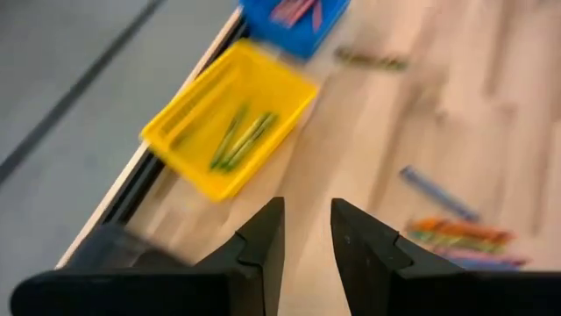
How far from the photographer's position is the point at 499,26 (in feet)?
1.318

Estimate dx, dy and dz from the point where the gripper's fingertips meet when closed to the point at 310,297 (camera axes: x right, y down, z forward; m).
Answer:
(0.017, 0.113, 0.165)

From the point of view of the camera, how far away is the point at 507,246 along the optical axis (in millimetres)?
289

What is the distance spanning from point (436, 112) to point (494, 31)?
0.173m

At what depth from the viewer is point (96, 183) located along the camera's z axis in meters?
1.193

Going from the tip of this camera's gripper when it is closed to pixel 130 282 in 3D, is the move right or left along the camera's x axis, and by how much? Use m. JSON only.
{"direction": "left", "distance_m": 0.029}

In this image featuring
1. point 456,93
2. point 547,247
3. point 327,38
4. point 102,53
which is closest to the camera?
point 547,247

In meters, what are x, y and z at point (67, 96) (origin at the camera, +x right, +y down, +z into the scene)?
(-1.056, -0.312, 1.379)

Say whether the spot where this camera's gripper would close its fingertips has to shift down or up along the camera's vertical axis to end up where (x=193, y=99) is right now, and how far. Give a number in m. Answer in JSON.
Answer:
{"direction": "up", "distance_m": 0.086}

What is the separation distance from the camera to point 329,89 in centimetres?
36.6

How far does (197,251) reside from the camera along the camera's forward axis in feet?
0.958

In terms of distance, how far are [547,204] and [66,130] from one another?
164.3cm

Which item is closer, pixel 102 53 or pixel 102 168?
pixel 102 168

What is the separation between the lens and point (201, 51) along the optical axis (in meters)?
1.464

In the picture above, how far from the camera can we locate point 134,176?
305 millimetres

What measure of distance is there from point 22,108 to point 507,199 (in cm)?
185.5

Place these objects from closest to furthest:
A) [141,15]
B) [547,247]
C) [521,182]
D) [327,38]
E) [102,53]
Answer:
[547,247] < [521,182] < [327,38] < [102,53] < [141,15]

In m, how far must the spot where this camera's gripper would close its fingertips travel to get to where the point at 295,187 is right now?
0.207

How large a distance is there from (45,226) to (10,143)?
47.4 centimetres

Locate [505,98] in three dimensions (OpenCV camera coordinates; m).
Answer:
(0.282, -0.078, 0.357)

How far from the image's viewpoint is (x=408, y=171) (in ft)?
1.053

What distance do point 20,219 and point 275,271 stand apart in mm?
1519

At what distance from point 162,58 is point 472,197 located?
1.523m

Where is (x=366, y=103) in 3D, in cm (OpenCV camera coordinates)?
(10.5, -7.2, 35.7)

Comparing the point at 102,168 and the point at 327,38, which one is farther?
the point at 102,168

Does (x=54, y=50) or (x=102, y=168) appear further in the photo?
(x=54, y=50)

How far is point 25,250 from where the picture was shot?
3.576 ft
